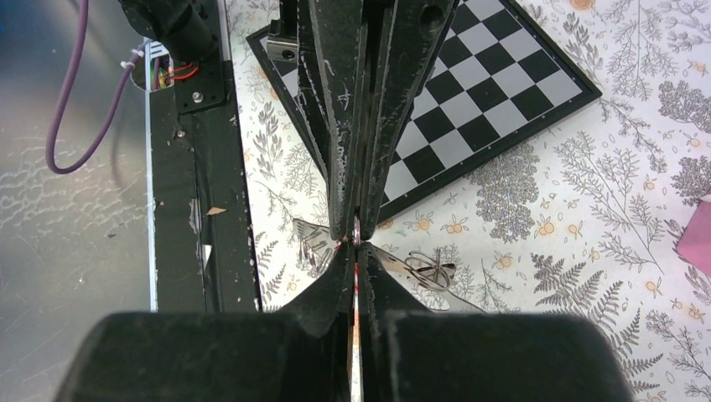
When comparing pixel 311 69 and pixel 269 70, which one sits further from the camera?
pixel 269 70

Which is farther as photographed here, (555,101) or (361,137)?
(555,101)

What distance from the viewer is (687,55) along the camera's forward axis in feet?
1.379

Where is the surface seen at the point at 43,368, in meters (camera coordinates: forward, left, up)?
(0.415, 0.365, -0.189)

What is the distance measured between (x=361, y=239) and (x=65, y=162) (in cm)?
53.8

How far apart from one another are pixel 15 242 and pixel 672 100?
32.38 inches

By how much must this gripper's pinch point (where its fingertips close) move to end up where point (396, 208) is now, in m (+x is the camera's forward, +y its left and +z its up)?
(0.246, -0.041, 0.014)

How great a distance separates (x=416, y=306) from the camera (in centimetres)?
8.2

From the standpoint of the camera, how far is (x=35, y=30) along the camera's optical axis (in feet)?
1.872

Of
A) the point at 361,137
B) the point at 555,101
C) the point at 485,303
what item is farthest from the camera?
the point at 555,101

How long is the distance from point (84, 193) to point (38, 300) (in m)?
0.139

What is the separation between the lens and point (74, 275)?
44.2 cm

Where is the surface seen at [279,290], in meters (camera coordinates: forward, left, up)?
(0.407, 0.089, -0.095)

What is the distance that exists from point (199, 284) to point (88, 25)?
1.522 ft

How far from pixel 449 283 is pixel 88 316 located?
42.2 cm

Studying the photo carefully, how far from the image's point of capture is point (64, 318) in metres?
0.429

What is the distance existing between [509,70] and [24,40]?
2.379 feet

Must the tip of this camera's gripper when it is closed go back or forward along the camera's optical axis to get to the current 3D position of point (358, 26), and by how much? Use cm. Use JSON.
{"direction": "back", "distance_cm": 3.4}

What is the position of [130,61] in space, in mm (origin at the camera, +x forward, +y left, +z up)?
(522, 333, 209)

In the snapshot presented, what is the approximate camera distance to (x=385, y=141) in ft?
0.422

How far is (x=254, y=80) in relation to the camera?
1.608 ft

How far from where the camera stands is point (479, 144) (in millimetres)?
402

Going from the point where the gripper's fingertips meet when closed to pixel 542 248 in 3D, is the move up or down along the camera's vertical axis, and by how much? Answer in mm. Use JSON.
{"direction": "down", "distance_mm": 27}

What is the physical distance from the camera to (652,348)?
13.53 inches

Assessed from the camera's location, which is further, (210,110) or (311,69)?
(210,110)

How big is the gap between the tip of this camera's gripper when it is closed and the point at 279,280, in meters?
0.283

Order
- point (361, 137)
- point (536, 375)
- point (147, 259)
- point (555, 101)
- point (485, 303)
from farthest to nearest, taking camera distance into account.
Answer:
1. point (147, 259)
2. point (555, 101)
3. point (485, 303)
4. point (361, 137)
5. point (536, 375)
